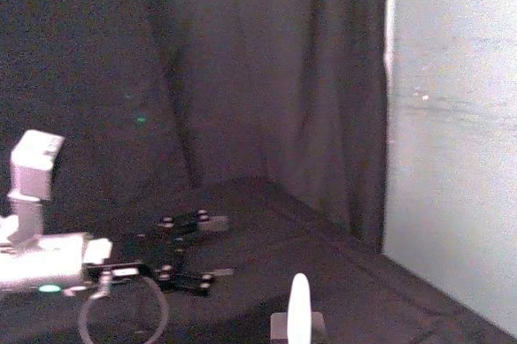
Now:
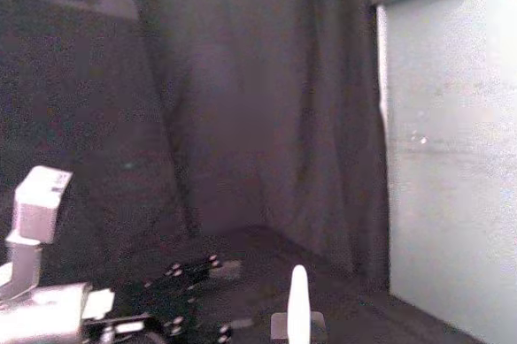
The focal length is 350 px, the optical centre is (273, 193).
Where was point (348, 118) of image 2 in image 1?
[351, 71]
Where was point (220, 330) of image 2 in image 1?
[204, 277]
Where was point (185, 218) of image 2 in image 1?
[186, 167]
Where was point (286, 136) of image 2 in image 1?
[287, 88]
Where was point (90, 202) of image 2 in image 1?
[94, 150]
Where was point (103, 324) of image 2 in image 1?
[101, 269]
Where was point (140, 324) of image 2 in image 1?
[134, 270]
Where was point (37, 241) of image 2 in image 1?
[36, 198]
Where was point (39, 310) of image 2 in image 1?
[45, 255]
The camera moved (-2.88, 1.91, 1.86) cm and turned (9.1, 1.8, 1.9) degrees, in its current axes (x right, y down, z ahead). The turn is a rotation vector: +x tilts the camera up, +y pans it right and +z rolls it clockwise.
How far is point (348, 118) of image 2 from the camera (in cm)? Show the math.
Match in image 1: (351, 71)
Lens distortion: small
With the camera's turn undone = (351, 71) rotated by (-9.1, -1.8, -1.9) degrees = (334, 129)
Disparity in x = 334 − 348 = -14 px
Pixels from centre = 334 − 273 = 61 px
Depth = (focal length × move right − pixels from centre × move ahead) ÷ disparity = (350 × (-2.88) − 61 × 1.86) ÷ (-14) = (-1008 − 113.46) ÷ (-14) = -1121.46 ÷ (-14) = 80.1 cm
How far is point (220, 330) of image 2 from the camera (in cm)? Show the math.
Match in image 1: (204, 277)
Lens distortion: small
With the camera's turn undone = (204, 277) rotated by (-9.1, -1.8, -1.9) degrees = (192, 342)
Disparity in x = 192 − 220 = -28 px
Pixels from centre = 192 − 273 = -81 px
Depth = (focal length × move right − pixels from centre × move ahead) ÷ disparity = (350 × (-2.88) − (-81) × 1.86) ÷ (-28) = (-1008 − (-150.66)) ÷ (-28) = -857.34 ÷ (-28) = 30.6 cm
